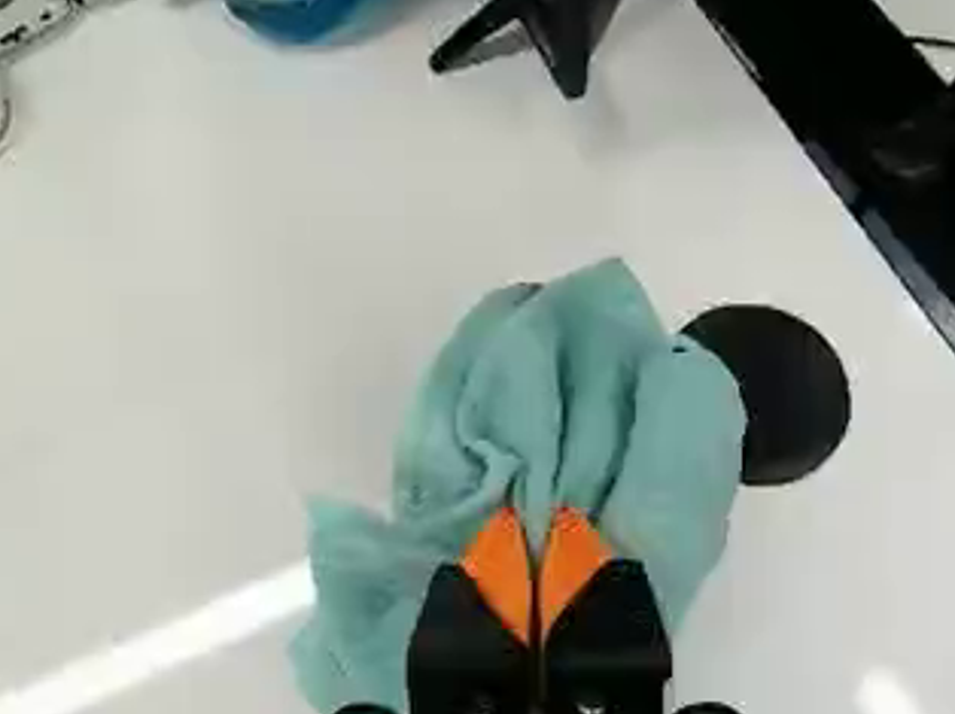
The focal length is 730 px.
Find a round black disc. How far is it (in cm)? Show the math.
Location: (783, 363)
Edges: (745, 306), (811, 469)
Apparent size = sqrt((811 - 745)**2 + (469 - 306)**2) = 176 px
True size ~ 8.4 cm
Distance = focal length * true size / apparent size = 730 * 8.4 / 176 = 34.8 cm
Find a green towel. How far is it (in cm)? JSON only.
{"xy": [558, 399], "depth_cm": 20.4}
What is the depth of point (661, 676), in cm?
13.2
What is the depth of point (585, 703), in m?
0.13
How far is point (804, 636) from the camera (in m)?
0.31
